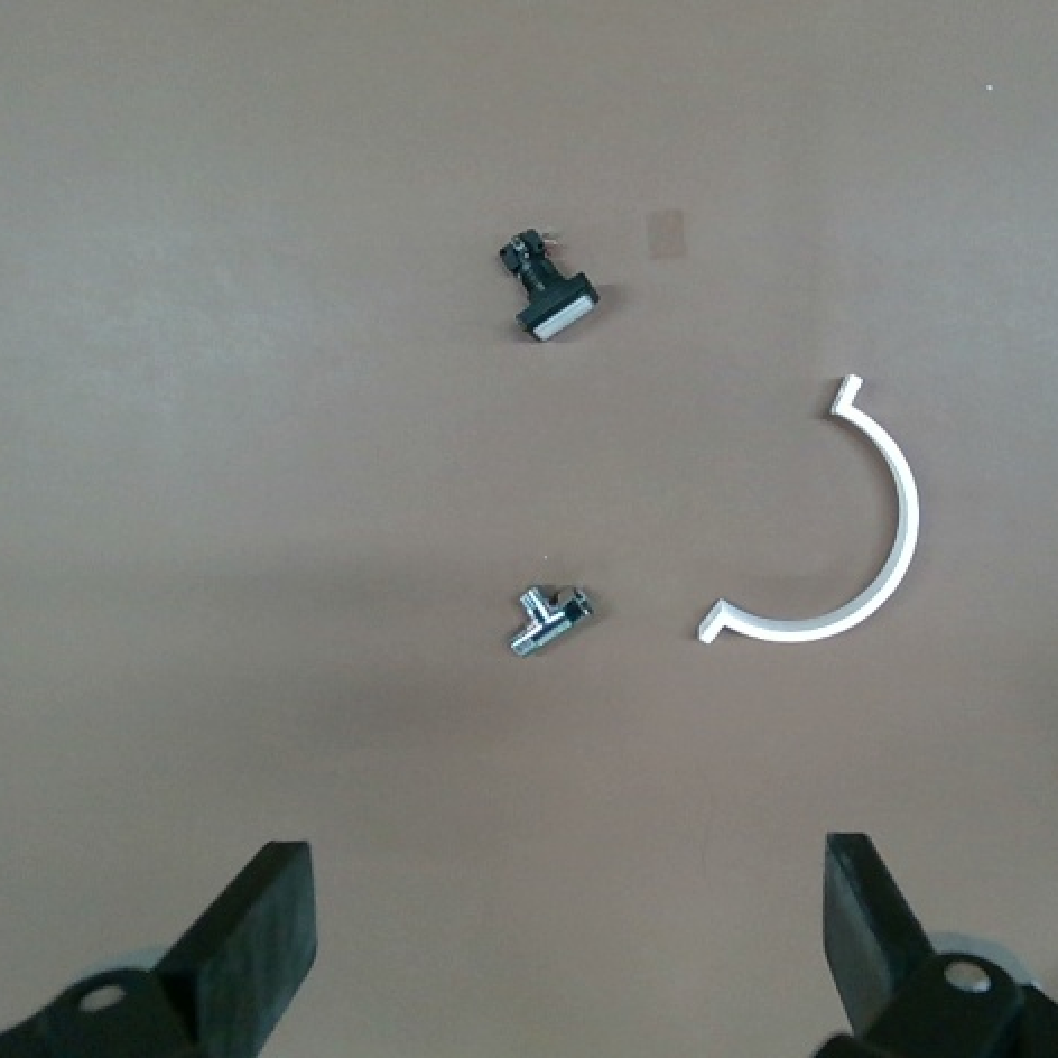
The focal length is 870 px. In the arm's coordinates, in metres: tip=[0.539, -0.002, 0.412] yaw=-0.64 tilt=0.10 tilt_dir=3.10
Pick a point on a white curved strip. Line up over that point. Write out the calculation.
White curved strip: at (722, 615)
Where the gripper would land: (663, 533)
Error right in the picture ≈ 0.039 m
Error up in the picture ≈ -0.052 m
Picture right, in the arm's axes = (cos(yaw), sin(yaw)) = (cos(-0.64), sin(-0.64)) = (0.802, -0.597)
Picture up, in the arm's axes = (-sin(yaw), cos(yaw)) = (0.597, 0.802)
Move = error right × picture right + error up × picture up = 0.039 × (0.802, -0.597) + (-0.052) × (0.597, 0.802) = (0.000, -0.065) m
Goal = tip + move = (0.539, -0.002) + (0.000, -0.065) = (0.539, -0.067) m
Distance to move = √(0.000² + (-0.065)²) = 0.065 m
Lined up before the move (within 0.02 m)? 0.065 ≥ 0.02, so no
